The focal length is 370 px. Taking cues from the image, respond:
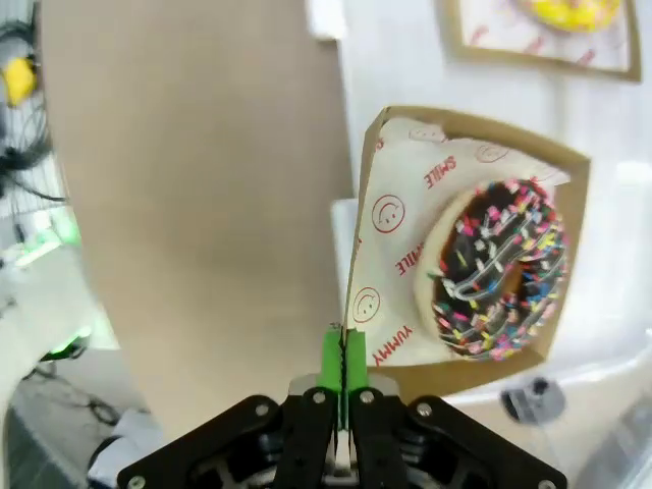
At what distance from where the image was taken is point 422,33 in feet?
0.644

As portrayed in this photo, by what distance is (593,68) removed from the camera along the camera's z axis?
0.179 meters

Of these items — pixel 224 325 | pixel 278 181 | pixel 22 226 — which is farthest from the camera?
pixel 22 226

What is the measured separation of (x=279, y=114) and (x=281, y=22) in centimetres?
6.3

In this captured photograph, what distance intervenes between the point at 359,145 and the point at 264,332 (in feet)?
0.572

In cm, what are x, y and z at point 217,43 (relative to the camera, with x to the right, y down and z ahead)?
(-7.4, -14.2, 21.5)

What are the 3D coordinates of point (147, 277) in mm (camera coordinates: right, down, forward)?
(-157, 22, 297)

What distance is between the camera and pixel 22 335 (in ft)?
1.064

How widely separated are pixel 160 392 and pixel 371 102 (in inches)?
13.93

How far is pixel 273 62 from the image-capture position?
0.719ft

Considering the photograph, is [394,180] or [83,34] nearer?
[394,180]

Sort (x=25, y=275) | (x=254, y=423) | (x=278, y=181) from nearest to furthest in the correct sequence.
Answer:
(x=254, y=423)
(x=278, y=181)
(x=25, y=275)

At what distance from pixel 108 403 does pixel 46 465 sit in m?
1.513

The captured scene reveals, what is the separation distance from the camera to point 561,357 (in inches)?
11.19

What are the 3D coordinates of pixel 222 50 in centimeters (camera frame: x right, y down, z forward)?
(-7.0, -13.7, 21.7)

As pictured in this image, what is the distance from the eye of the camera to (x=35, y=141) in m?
0.389

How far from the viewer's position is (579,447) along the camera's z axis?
35.0cm

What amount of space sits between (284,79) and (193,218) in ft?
0.407

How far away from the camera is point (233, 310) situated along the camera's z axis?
0.988ft

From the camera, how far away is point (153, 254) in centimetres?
28.6

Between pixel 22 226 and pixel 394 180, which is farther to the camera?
pixel 22 226

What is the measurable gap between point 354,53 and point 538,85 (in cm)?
12.4

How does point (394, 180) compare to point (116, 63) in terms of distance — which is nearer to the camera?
point (394, 180)
